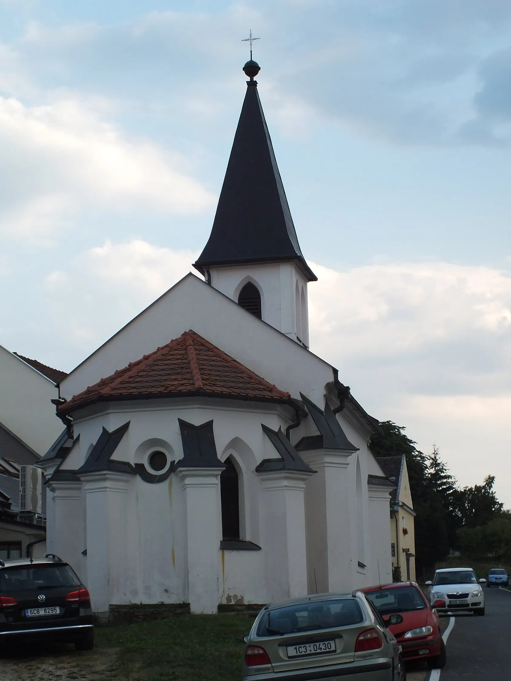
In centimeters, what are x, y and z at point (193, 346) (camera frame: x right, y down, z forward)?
(-149, 15, 2404)

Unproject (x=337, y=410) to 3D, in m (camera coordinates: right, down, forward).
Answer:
(2.05, 1.77, 25.29)

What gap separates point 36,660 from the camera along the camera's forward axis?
47.8ft

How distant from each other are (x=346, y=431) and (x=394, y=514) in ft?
106

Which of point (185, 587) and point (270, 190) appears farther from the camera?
point (270, 190)

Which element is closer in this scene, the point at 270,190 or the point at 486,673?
the point at 486,673

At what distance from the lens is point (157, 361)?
2327cm

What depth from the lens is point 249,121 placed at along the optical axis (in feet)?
112

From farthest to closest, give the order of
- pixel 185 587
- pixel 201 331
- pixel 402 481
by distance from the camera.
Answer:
pixel 402 481 → pixel 201 331 → pixel 185 587

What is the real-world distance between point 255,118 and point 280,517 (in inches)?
660

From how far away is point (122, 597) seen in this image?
20783 mm

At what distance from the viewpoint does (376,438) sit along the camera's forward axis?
68.4 m

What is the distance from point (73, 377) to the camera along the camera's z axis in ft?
88.0

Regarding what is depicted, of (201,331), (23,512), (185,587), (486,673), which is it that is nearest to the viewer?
(486,673)

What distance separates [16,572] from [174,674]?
131 inches

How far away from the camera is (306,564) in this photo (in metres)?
22.5

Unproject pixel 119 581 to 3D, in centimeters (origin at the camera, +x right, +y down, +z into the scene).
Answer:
(-284, 503, 2082)

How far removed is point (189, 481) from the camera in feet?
68.2

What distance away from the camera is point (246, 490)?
73.0ft

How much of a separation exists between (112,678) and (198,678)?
115 cm

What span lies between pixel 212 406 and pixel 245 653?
11.6 metres

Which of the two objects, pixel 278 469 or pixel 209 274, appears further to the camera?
pixel 209 274

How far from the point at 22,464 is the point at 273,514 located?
18697 millimetres
